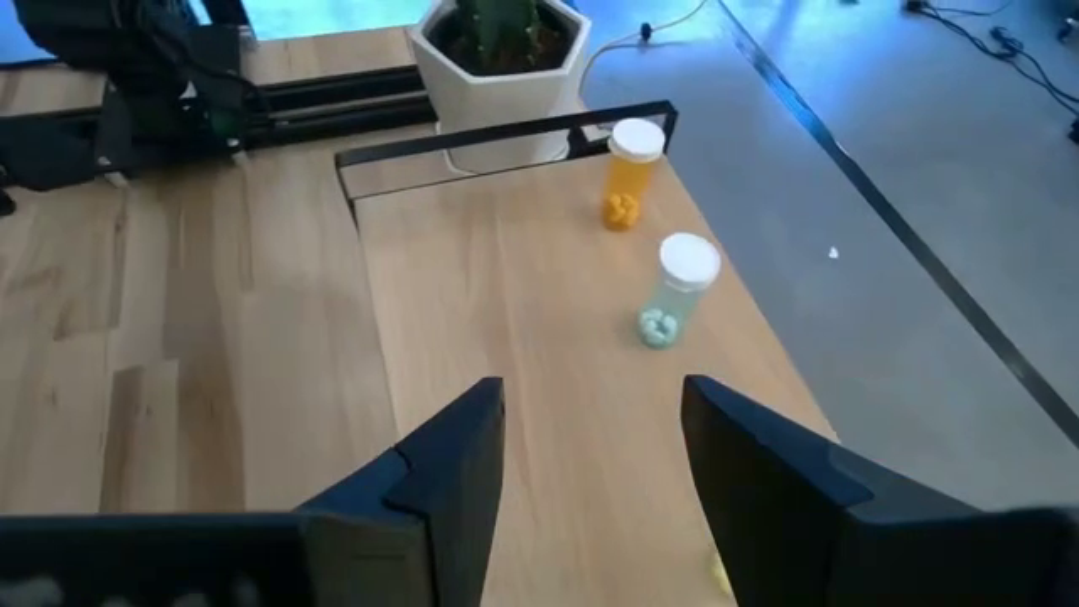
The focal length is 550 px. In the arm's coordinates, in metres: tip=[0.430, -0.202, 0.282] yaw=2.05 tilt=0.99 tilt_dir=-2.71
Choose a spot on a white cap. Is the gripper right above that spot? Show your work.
White cap: at (692, 262)
Going straight down, the gripper lands at: (552, 551)
Offset right in the picture ≈ 0.053 m
Offset up in the picture ≈ 0.100 m
Picture right, in the arm's axes = (cos(yaw), sin(yaw)) = (cos(2.05), sin(2.05)) = (-0.461, 0.887)
Picture up, in the arm's axes = (-sin(yaw), cos(yaw)) = (-0.887, -0.461)
Move = offset right × picture right + offset up × picture up = 0.053 × (-0.461, 0.887) + 0.100 × (-0.887, -0.461) = (-0.113, 0.001) m
Goal = tip + move = (0.430, -0.202) + (-0.113, 0.001) = (0.317, -0.201) m
Distance to move = √((-0.113)² + 0.001²) = 0.113 m
Lined up (within 0.02 m)? 0.113 ≥ 0.02, so no
